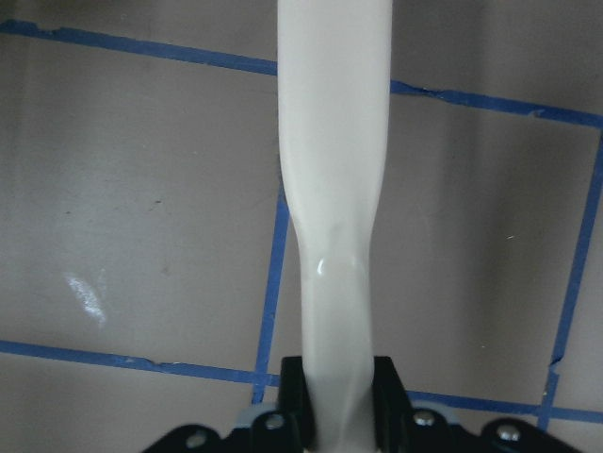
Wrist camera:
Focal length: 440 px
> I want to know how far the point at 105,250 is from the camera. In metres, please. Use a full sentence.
The point at 105,250 appears at a camera distance of 0.334 metres.
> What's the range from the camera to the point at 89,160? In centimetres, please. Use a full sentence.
The estimated depth of the point at 89,160 from the camera is 32.5 centimetres.
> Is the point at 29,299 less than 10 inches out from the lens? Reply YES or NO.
NO.
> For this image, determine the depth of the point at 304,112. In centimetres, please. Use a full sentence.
The point at 304,112 is at a depth of 14.5 centimetres.
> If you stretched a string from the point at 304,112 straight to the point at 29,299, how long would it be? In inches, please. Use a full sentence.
The segment joining the point at 304,112 and the point at 29,299 has a length of 11.8 inches.
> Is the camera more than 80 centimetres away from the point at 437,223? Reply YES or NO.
NO.
